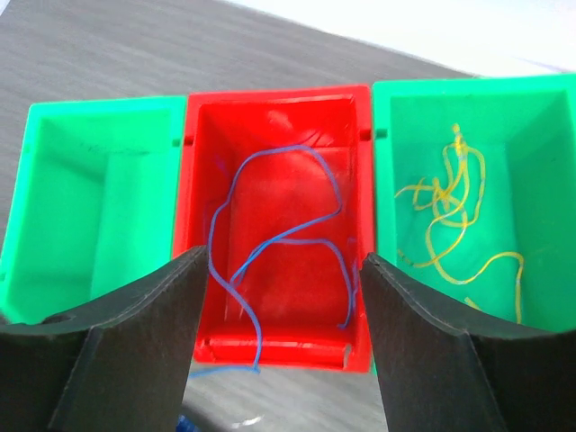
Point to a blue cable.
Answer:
[270, 241]

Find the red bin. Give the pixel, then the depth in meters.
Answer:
(274, 340), 0.217 meters

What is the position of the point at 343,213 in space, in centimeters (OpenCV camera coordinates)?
(4.2, -0.1, 27.6)

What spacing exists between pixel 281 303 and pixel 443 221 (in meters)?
0.137

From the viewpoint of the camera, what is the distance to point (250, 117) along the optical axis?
9.46 inches

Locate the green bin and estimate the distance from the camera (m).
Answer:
(540,162), 0.226 m

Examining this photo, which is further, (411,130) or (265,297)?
(265,297)

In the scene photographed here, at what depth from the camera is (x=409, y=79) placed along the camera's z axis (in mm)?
299

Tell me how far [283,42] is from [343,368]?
278 millimetres

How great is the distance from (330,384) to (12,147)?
14.45 inches

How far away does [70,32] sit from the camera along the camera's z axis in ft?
1.187

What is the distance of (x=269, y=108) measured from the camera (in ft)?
0.749

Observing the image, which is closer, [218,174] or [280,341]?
[280,341]

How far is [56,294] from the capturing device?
261mm

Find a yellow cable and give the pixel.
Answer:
[455, 205]

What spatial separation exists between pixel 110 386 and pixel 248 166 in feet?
0.786

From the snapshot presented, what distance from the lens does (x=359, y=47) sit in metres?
0.312

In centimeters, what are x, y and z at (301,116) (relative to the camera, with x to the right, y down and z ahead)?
(0.8, -6.7, 23.7)

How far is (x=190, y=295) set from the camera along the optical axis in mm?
124

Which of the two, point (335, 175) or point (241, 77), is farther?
point (241, 77)

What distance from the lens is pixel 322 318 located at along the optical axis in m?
0.263
